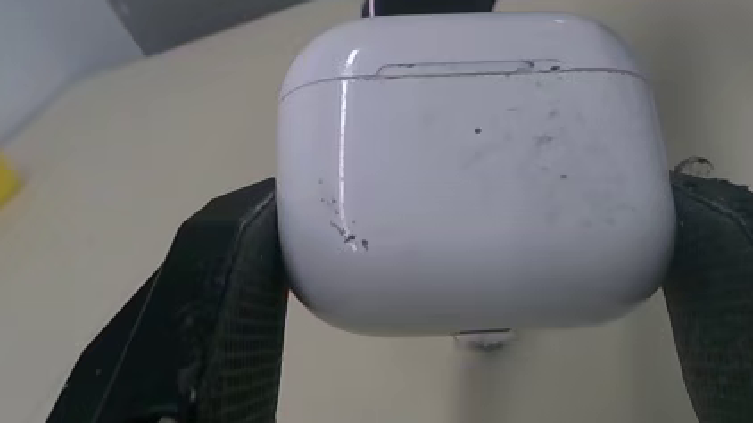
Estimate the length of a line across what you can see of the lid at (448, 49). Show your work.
Physical size ≈ 4.4 cm
Edge pixels: (296, 59), (618, 38)
Size in pixels = sqrt((618 - 296)^2 + (59 - 38)^2) = 323 px
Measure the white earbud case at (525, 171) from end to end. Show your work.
Physical size ≈ 4.9 cm
Edge pixels: (276, 178), (665, 168)
Size in pixels = sqrt((665 - 276)^2 + (178 - 168)^2) = 389 px
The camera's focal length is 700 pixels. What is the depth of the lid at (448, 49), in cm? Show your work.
Distance = focal length * physical size / size in pixels = 700 * 4.4 / 323 = 9.5 cm
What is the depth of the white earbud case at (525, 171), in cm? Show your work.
Distance = focal length * physical size / size in pixels = 700 * 4.9 / 389 = 8.8 cm
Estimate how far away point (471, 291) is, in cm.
8.3
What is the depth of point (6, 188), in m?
0.569
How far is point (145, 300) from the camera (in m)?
0.068
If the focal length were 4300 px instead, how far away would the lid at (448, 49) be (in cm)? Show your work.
Distance = focal length * physical size / size in pixels = 4300 * 4.4 / 323 = 58.6 cm
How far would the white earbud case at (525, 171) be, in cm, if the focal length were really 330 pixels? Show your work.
Distance = focal length * physical size / size in pixels = 330 * 4.9 / 389 = 4.2 cm
